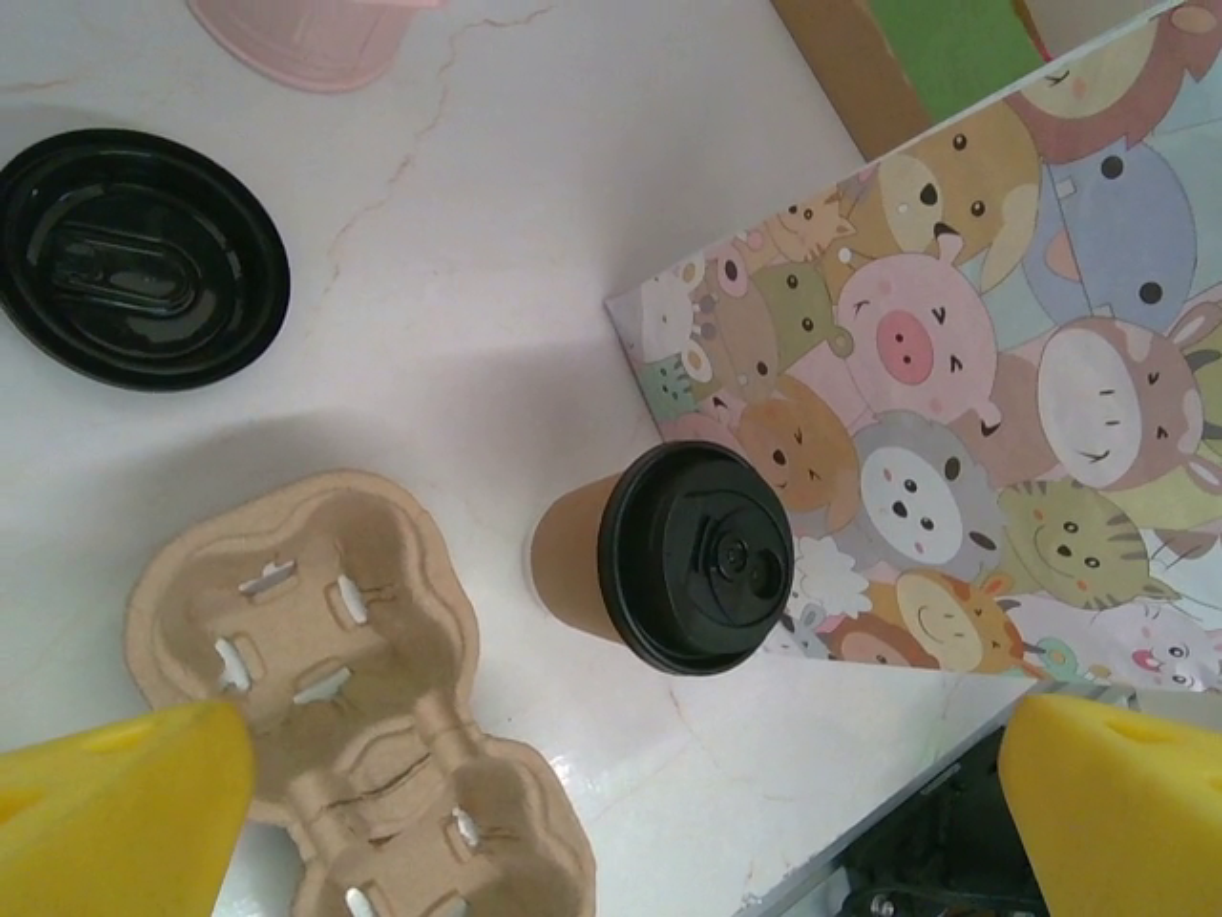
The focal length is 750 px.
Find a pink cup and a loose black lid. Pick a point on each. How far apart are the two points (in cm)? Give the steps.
Pink cup: at (316, 29), depth ≈ 28.0 cm
Loose black lid: at (140, 258), depth ≈ 26.3 cm
Difference in the image plane ≈ 10.6 cm
Depth difference = 28.0 - 26.3 = 1.7 cm
Straight-line distance = √(difference in the image plane² + depth difference²) = √(10.6² + 1.7²) = 10.7 cm
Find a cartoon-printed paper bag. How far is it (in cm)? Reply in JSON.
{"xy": [974, 423], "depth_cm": 25.8}
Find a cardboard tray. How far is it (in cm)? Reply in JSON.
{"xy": [346, 709], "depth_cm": 27.2}
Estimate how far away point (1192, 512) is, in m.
0.217
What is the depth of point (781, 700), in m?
0.424
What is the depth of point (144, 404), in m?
0.266
